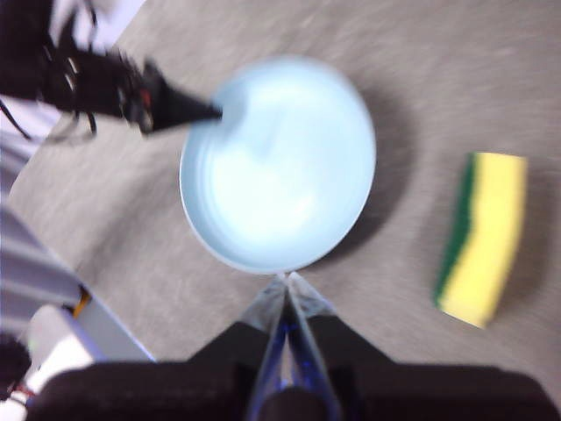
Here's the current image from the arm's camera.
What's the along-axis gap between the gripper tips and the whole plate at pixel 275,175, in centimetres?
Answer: 27 centimetres.
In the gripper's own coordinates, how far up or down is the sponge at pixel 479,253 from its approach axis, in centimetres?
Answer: In gripper coordinates, the vertical correction needed to align with the sponge at pixel 479,253 is 4 centimetres down.
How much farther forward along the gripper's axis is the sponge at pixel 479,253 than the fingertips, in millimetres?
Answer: 95 millimetres.
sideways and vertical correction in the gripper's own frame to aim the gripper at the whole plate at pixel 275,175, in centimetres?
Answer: It's 1 centimetre to the left and 4 centimetres down.
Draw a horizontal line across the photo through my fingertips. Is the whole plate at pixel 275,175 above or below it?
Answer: In the photo, the whole plate at pixel 275,175 is above the fingertips.
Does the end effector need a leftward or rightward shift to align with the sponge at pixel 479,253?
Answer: Right.
